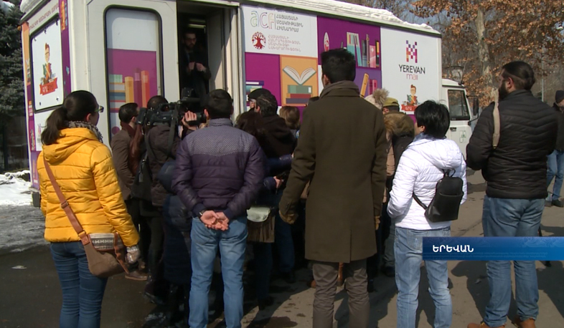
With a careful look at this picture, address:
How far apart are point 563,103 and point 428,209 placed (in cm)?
561

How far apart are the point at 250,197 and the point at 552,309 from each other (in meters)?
2.86

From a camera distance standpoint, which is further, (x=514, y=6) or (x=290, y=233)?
(x=514, y=6)

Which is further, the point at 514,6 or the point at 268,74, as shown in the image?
the point at 514,6

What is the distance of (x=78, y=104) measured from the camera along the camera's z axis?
3055mm

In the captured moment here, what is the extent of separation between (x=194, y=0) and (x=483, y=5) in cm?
1633

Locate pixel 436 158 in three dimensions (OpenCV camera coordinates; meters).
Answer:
(0.99, -0.03, 3.22)

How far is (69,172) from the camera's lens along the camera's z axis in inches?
116

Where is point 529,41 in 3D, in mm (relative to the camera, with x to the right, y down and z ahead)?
(9689, -4809, 19672)

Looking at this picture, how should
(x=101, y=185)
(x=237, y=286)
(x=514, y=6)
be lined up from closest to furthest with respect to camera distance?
(x=101, y=185) → (x=237, y=286) → (x=514, y=6)

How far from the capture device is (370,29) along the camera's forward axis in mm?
7625

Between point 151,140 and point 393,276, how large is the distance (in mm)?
2820

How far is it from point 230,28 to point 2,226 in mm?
4968

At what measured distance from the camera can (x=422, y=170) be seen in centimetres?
323

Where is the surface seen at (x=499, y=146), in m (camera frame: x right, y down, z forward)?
(1.52, -0.12, 3.52)

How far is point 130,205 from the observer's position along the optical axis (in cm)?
524

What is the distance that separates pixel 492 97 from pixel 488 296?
1711 cm

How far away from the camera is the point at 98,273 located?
2928 millimetres

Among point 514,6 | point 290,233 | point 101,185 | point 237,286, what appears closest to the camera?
point 101,185

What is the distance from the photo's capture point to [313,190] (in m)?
3.17

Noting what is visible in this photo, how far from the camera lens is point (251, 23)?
20.4 ft

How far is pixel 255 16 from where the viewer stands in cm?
625

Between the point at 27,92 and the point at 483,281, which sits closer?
the point at 483,281
